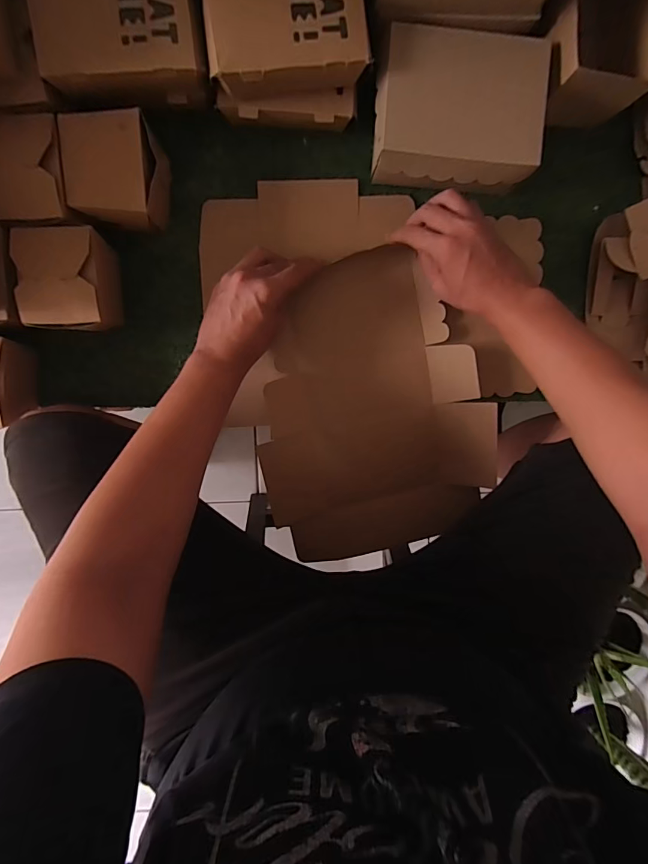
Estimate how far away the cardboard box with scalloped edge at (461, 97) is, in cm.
45.5
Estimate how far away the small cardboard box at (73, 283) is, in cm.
47.5
